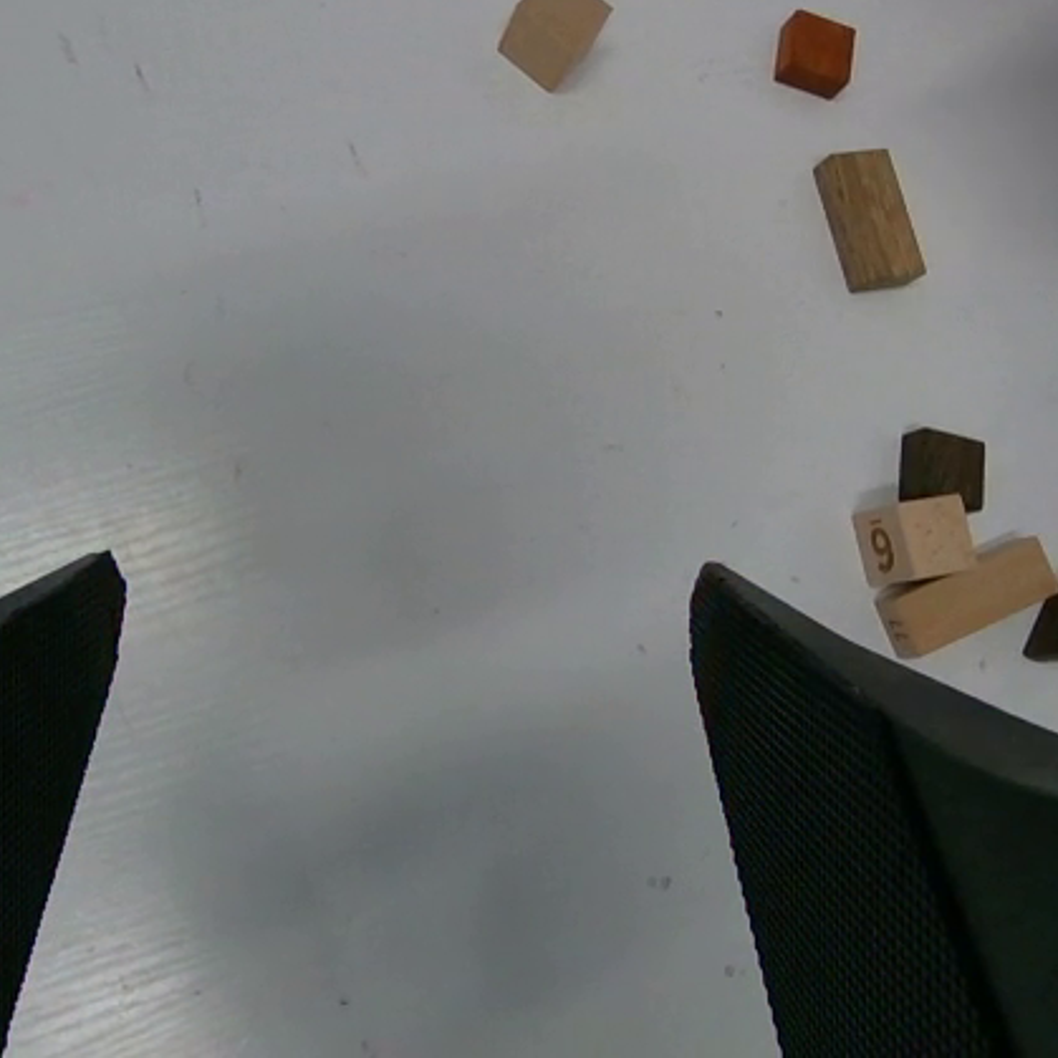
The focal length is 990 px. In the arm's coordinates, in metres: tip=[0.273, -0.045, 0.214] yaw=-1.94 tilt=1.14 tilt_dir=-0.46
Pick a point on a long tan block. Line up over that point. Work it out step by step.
Long tan block: at (1011, 579)
Going straight down, the gripper lands at: (309, 649)
Offset right in the picture ~ 0.280 m
Offset up in the picture ~ 0.033 m
Picture right, in the arm's axes = (cos(yaw), sin(yaw)) = (cos(-1.94), sin(-1.94)) = (-0.361, -0.933)
Picture up, in the arm's axes = (-sin(yaw), cos(yaw)) = (0.933, -0.361)
Move = offset right * picture right + offset up * picture up = 0.280 * (-0.361, -0.933) + 0.033 * (0.933, -0.361) = (-0.070, -0.273) m
Target = tip + move = (0.273, -0.045) + (-0.070, -0.273) = (0.203, -0.318) m
Length of the move = sqrt((-0.070)**2 + (-0.273)**2) = 0.282 m
Lined up before the move (within 0.02 m)? 0.282 >= 0.02, so no
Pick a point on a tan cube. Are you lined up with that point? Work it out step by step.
Tan cube: at (556, 21)
Going straight down, the gripper lands at: (309, 649)
Offset right in the picture ~ 0.085 m
Offset up in the picture ~ 0.247 m
Picture right, in the arm's axes = (cos(yaw), sin(yaw)) = (cos(-1.94), sin(-1.94)) = (-0.361, -0.933)
Picture up, in the arm's axes = (-sin(yaw), cos(yaw)) = (0.933, -0.361)
Move = offset right * picture right + offset up * picture up = 0.085 * (-0.361, -0.933) + 0.247 * (0.933, -0.361) = (0.200, -0.168) m
Target = tip + move = (0.273, -0.045) + (0.200, -0.168) = (0.473, -0.213) m
Length of the move = sqrt(0.200**2 + (-0.168)**2) = 0.261 m
Lined up (within 0.02 m)? 0.261 >= 0.02, so no
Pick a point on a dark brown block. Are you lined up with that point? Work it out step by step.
Dark brown block: at (943, 463)
Going straight down, the gripper lands at: (309, 649)
Offset right in the picture ~ 0.253 m
Offset up in the picture ~ 0.080 m
Picture right, in the arm's axes = (cos(yaw), sin(yaw)) = (cos(-1.94), sin(-1.94)) = (-0.361, -0.933)
Picture up, in the arm's axes = (-sin(yaw), cos(yaw)) = (0.933, -0.361)
Move = offset right * picture right + offset up * picture up = 0.253 * (-0.361, -0.933) + 0.080 * (0.933, -0.361) = (-0.017, -0.265) m
Target = tip + move = (0.273, -0.045) + (-0.017, -0.265) = (0.256, -0.310) m
Length of the move = sqrt((-0.017)**2 + (-0.265)**2) = 0.266 m
Lined up (within 0.02 m)? 0.266 >= 0.02, so no
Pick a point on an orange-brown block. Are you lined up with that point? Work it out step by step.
Orange-brown block: at (814, 46)
Going straight down, the gripper lands at: (309, 649)
Offset right in the picture ~ 0.208 m
Offset up in the picture ~ 0.265 m
Picture right, in the arm's axes = (cos(yaw), sin(yaw)) = (cos(-1.94), sin(-1.94)) = (-0.361, -0.933)
Picture up, in the arm's axes = (-sin(yaw), cos(yaw)) = (0.933, -0.361)
Move = offset right * picture right + offset up * picture up = 0.208 * (-0.361, -0.933) + 0.265 * (0.933, -0.361) = (0.172, -0.290) m
Target = tip + move = (0.273, -0.045) + (0.172, -0.290) = (0.445, -0.335) m
Length of the move = sqrt(0.172**2 + (-0.290)**2) = 0.337 m
Lined up (within 0.02 m)? 0.337 >= 0.02, so no
